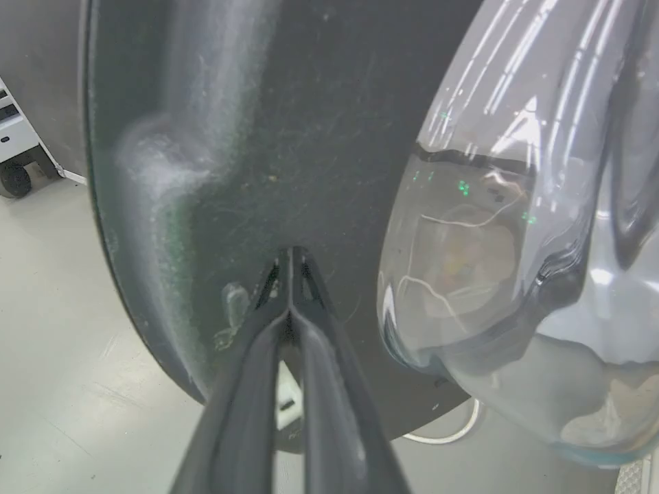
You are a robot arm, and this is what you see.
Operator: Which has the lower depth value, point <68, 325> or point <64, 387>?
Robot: In this photo, of point <68, 325> and point <64, 387>, the one closer to the camera is point <64, 387>.
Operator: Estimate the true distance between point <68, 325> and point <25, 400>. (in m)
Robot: The segment joining point <68, 325> and point <25, 400> has a length of 0.19 m.
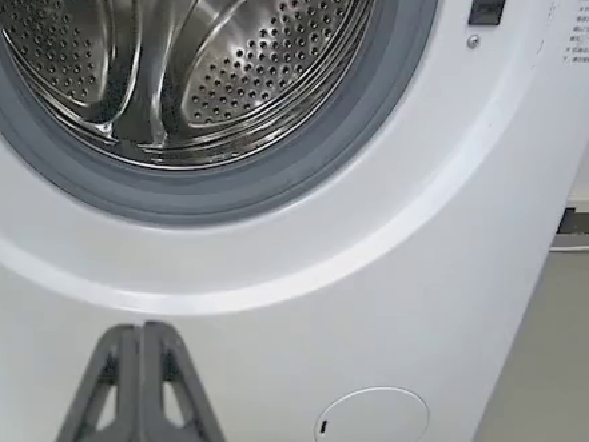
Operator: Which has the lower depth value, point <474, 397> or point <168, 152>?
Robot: In this photo, of point <474, 397> and point <168, 152>, the one closer to the camera is point <168, 152>.
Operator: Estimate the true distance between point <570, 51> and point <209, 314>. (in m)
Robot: The segment joining point <570, 51> and point <209, 314> has a length of 0.33 m.
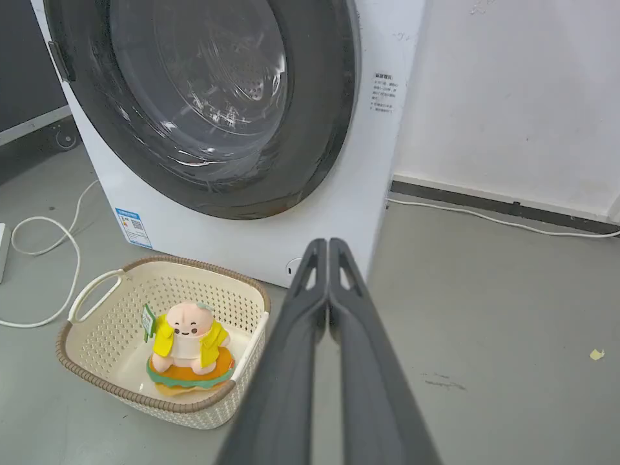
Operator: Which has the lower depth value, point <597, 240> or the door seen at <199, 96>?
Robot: In this photo, of point <597, 240> and the door seen at <199, 96>, the one closer to the camera is the door seen at <199, 96>.
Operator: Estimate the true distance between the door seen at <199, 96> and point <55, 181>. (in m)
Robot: The segment joining the door seen at <199, 96> and point <55, 181> has a length of 0.87 m.
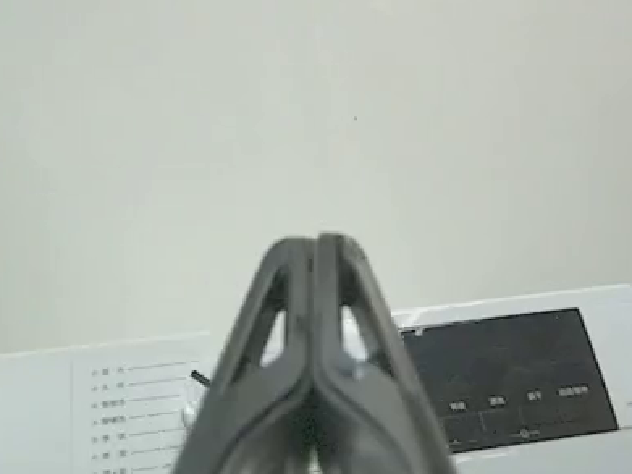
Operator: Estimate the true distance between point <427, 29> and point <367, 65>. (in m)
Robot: The segment joining point <427, 29> and point <367, 65> has a length of 0.09 m.
